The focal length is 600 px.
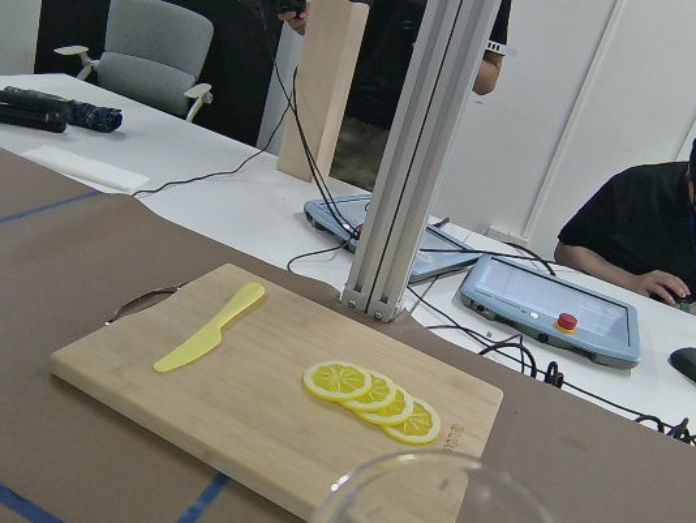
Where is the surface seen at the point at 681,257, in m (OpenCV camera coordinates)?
(0.791, -0.009, 1.400)

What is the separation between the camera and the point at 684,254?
1.394 m

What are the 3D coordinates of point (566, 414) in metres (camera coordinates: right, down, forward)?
(0.222, 0.155, 0.608)

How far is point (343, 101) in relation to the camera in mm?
1347

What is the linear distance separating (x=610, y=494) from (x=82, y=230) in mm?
613

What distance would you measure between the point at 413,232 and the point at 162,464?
323 millimetres

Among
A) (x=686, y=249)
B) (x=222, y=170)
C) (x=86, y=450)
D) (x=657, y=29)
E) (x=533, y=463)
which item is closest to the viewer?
(x=86, y=450)

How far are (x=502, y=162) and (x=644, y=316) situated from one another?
4.676 feet

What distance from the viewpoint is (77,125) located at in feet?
4.267

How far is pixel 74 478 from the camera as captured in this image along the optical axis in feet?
1.341

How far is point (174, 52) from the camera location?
8.410 feet

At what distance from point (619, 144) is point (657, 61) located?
0.321 m

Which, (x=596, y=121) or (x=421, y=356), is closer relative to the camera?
(x=421, y=356)

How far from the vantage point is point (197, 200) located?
1122 mm

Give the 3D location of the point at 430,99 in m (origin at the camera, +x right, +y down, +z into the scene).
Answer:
(0.079, -0.155, 0.569)

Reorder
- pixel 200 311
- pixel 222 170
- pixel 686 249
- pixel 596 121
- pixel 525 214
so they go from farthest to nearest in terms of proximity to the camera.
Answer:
1. pixel 525 214
2. pixel 596 121
3. pixel 686 249
4. pixel 222 170
5. pixel 200 311

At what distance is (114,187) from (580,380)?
32.93 inches

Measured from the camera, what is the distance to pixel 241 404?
0.482 m

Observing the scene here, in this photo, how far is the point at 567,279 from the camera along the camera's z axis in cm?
119.4

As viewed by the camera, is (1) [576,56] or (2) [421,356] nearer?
(2) [421,356]

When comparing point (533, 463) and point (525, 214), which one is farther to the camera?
point (525, 214)

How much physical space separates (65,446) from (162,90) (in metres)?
2.354

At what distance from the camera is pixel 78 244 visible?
0.675 m
